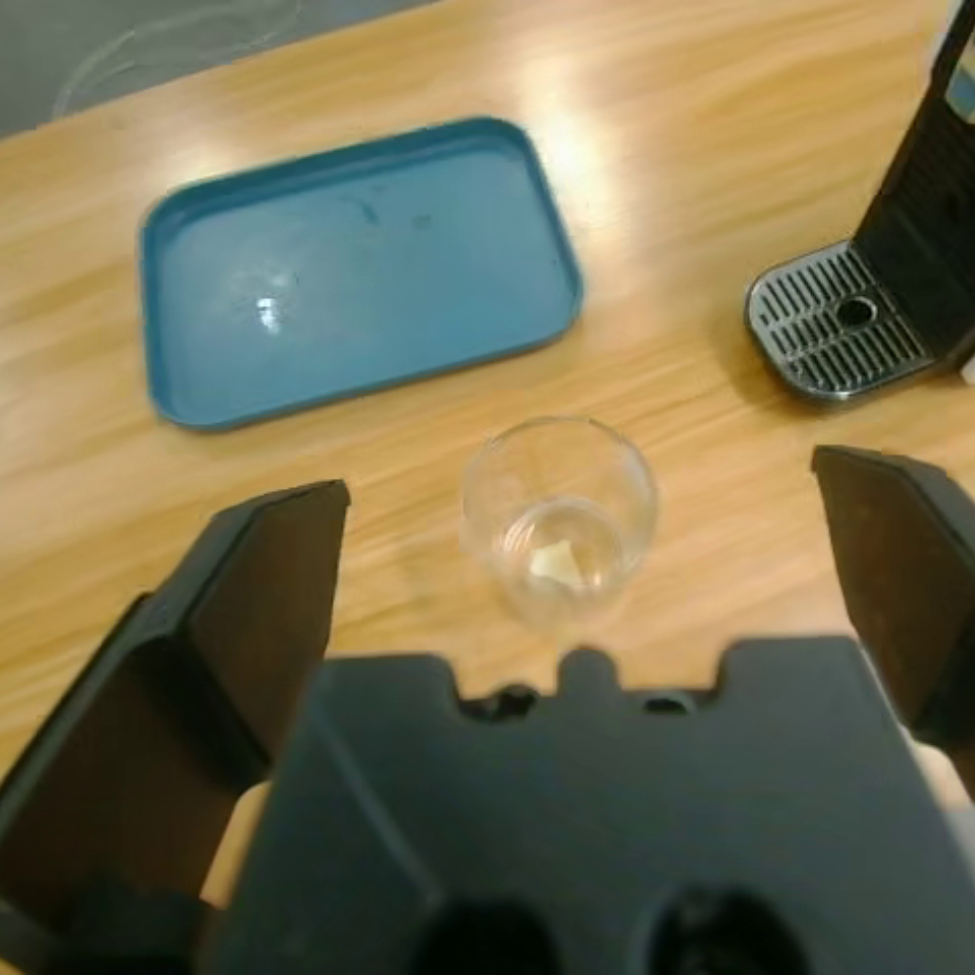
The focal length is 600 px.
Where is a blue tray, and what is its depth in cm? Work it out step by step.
Pixel: (342, 273)
Opposite edges: (144, 323), (557, 216)
Apparent size = sqrt((557 - 144)^2 + (323 - 216)^2) = 427 px
Physical size: about 24.2 cm
Depth = focal length * physical size / apparent size = 600 * 24.2 / 427 = 34.0 cm
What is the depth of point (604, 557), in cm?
29.4
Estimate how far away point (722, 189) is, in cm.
36.7
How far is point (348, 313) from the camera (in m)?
0.340
